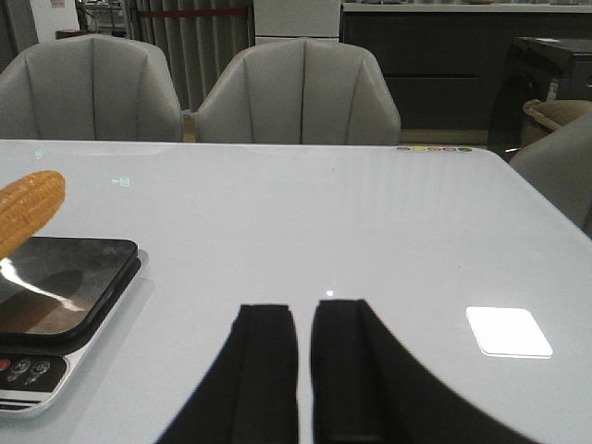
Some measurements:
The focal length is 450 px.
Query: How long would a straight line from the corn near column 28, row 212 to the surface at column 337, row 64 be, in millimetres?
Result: 871 mm.
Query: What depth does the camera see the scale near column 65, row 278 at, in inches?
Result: 15.5 in.
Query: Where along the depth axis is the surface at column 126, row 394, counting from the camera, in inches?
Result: 12.9 in.
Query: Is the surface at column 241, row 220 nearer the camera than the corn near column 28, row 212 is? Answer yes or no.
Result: No.
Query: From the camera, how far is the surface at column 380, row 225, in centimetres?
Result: 57.1 cm.
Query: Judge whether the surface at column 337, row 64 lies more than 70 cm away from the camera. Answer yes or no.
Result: Yes.
